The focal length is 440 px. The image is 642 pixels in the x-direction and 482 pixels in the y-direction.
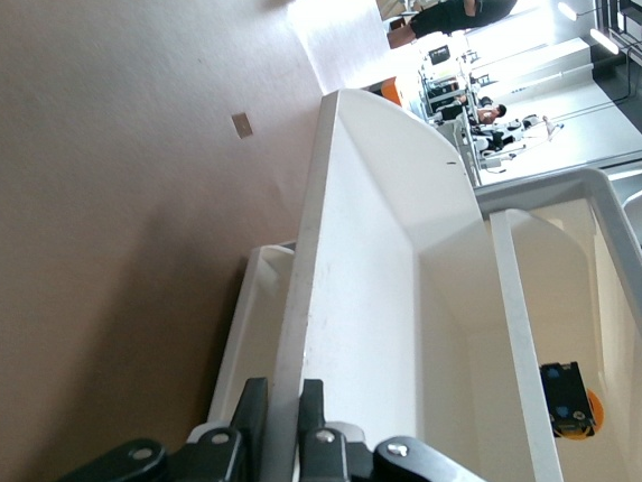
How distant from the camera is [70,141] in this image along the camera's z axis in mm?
254

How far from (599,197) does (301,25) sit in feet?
1.723

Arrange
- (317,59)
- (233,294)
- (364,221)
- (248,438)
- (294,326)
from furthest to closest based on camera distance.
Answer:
(317,59) > (233,294) > (364,221) > (294,326) > (248,438)

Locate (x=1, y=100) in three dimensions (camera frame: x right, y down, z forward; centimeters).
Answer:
(-16.7, -7.4, 22.1)

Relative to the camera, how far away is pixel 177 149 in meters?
0.340

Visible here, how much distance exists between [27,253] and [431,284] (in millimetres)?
289

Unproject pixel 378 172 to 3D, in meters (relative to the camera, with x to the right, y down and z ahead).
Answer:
(0.040, -0.048, 0.306)

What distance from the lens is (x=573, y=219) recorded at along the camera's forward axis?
0.327 meters

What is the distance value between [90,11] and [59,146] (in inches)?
4.28

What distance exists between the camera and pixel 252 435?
0.417 feet

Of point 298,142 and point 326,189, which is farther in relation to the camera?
point 298,142

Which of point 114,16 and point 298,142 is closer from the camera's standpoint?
point 114,16

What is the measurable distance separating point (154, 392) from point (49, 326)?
8.0cm

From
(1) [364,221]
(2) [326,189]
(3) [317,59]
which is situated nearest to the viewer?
(2) [326,189]

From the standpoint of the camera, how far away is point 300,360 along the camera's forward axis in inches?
6.12

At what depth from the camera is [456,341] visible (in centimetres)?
38.0

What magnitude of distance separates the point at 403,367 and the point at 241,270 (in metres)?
0.167

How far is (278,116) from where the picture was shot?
51.9 cm

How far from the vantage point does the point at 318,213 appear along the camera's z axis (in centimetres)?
19.6

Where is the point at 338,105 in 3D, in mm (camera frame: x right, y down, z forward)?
(11, -82, 263)

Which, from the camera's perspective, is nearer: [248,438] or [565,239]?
[248,438]

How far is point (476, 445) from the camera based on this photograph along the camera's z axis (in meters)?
0.349

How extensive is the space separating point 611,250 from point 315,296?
9.20 inches
